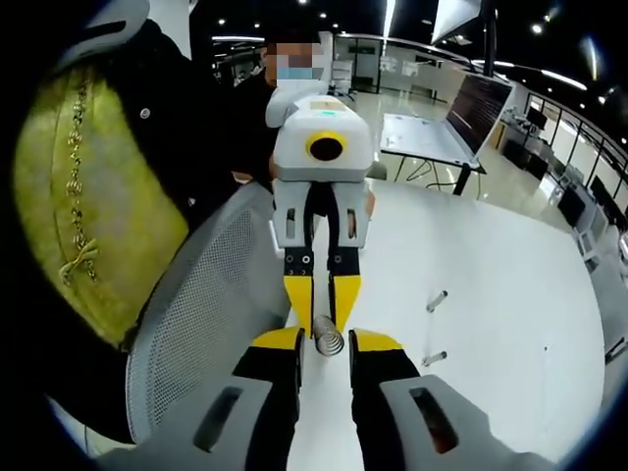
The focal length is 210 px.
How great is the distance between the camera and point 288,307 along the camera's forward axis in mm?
354

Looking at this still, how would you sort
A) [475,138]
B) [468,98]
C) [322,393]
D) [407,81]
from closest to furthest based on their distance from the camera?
1. [322,393]
2. [475,138]
3. [468,98]
4. [407,81]

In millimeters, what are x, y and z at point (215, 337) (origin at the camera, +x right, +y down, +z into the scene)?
(-147, 134, 235)

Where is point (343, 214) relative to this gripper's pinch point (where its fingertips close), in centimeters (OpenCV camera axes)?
(1.3, -8.2, 4.4)

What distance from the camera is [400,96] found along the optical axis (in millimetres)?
4294

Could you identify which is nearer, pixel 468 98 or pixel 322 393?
pixel 322 393

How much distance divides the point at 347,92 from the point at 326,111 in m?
2.076

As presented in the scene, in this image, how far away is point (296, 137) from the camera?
12.9 centimetres

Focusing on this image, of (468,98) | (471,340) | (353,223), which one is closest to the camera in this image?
(353,223)

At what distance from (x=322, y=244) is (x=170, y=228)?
0.296 meters

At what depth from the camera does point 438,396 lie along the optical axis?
0.045 meters

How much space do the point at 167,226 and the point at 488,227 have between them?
2.248 feet

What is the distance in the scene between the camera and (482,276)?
0.351 m

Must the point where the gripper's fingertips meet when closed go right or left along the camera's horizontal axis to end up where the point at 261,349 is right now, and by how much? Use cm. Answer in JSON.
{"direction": "left", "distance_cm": 3.2}

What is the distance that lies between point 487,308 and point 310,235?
0.388 meters

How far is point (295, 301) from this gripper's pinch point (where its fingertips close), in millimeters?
34

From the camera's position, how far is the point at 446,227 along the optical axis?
450mm

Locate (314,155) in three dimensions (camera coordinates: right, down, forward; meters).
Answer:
(-0.006, -0.059, 0.139)

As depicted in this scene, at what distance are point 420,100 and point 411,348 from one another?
589.6 cm

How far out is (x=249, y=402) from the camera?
47 mm

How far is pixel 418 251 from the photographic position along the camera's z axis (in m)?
0.402

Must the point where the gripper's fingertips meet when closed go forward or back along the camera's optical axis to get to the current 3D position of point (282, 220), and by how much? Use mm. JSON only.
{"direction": "forward", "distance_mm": 38}

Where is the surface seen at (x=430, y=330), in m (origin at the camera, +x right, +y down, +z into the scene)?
(0.180, 0.152, 0.291)

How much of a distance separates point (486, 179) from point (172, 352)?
3323mm

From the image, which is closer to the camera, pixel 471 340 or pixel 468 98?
pixel 471 340

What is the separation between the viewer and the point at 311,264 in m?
0.152
